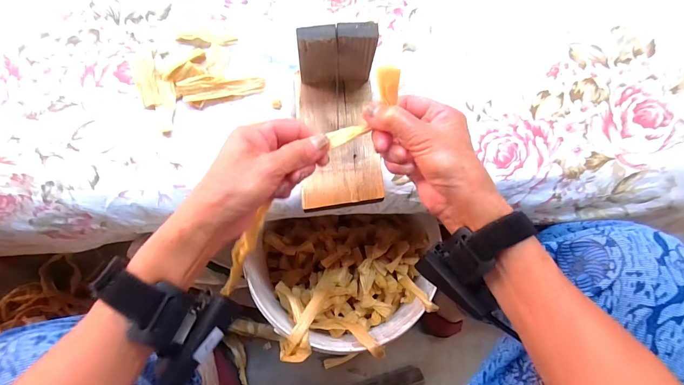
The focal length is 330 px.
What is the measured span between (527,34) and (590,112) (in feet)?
0.391

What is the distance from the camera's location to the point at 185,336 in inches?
9.22

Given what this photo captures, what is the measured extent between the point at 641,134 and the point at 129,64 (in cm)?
55.9

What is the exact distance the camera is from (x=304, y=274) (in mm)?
516

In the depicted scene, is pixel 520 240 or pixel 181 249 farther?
pixel 520 240

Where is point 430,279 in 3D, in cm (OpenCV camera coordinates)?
(8.2, 8.0, 30.4)

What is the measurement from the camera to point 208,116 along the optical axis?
1.184 ft

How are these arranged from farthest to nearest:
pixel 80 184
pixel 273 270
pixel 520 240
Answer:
pixel 273 270 → pixel 80 184 → pixel 520 240

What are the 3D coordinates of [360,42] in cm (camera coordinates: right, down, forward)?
(1.8, -14.3, 31.5)

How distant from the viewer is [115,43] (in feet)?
1.232

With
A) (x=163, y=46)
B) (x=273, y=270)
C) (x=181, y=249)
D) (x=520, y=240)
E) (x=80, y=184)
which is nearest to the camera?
(x=181, y=249)

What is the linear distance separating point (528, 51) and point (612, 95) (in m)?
0.103

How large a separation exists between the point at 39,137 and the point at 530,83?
0.535 meters

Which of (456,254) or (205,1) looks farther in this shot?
(205,1)

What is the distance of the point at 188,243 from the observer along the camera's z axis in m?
0.215

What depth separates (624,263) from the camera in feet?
0.821

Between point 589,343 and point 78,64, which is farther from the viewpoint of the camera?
point 78,64

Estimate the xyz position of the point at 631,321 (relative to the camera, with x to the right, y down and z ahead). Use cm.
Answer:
(21.0, 9.3, 24.0)

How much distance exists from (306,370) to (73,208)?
0.469m

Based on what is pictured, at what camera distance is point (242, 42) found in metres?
0.385

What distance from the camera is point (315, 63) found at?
0.335 metres

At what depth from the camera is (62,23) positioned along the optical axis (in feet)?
1.227

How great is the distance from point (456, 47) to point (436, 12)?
0.174 ft
